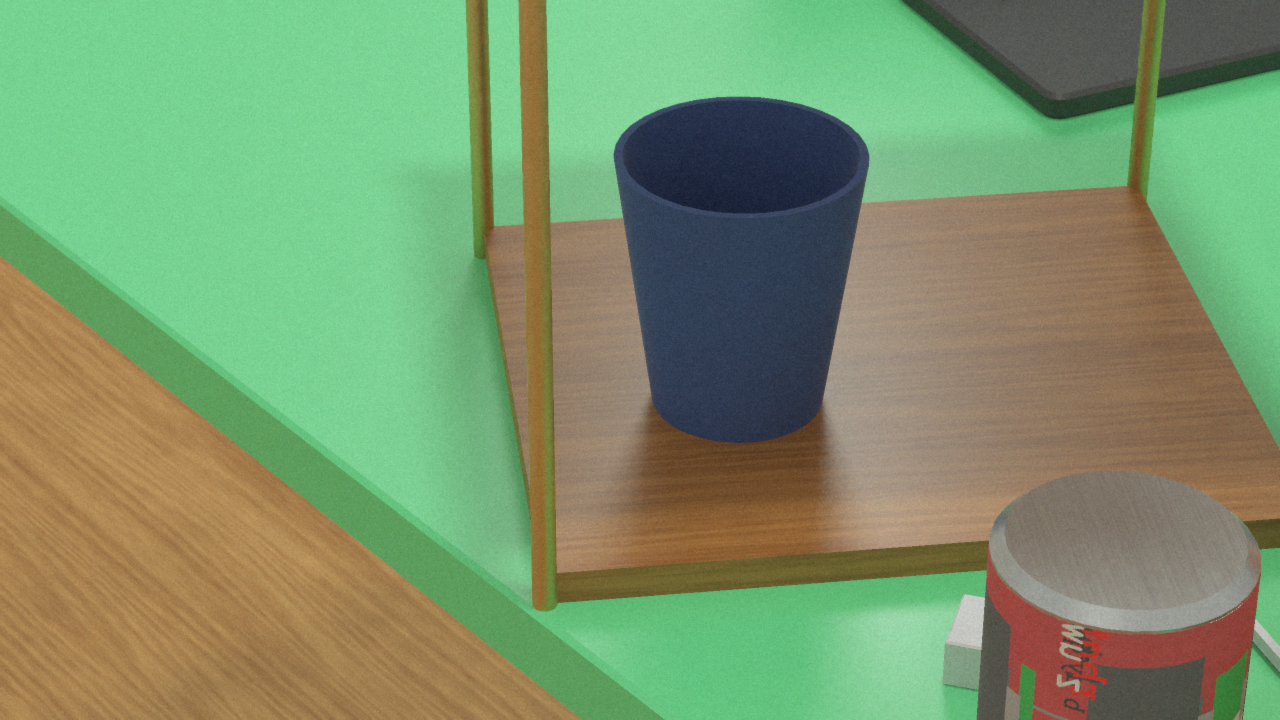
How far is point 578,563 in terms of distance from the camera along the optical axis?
103.1 centimetres

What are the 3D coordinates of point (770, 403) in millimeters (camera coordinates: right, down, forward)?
(44, 15, 1082)

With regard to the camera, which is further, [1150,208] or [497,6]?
[497,6]

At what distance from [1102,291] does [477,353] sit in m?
0.231

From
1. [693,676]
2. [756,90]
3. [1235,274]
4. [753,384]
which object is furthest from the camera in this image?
[756,90]

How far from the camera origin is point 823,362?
3.575 ft

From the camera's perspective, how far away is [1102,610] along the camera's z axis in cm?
84.6

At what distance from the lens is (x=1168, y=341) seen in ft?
3.762

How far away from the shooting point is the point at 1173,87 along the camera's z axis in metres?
1.332

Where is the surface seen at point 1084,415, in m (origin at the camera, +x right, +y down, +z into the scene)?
(0.154, 0.019, 1.105)

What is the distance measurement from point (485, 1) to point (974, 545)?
0.281 metres

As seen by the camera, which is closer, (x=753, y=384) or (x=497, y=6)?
(x=753, y=384)

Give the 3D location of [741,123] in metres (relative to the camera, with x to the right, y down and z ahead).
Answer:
(0.035, -0.082, 1.103)

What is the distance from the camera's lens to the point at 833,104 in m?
1.329

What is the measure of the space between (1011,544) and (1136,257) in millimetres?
349

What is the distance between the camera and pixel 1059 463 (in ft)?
3.544

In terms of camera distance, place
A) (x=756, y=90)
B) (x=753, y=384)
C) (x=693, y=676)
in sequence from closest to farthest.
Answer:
1. (x=693, y=676)
2. (x=753, y=384)
3. (x=756, y=90)

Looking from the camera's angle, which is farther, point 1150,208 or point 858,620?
point 1150,208

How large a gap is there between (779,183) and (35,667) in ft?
4.187

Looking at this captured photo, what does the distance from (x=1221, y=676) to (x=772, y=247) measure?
0.794 ft

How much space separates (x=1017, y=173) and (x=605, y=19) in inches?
8.56

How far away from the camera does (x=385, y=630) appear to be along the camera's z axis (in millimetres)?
2296

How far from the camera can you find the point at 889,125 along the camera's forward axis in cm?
131.3
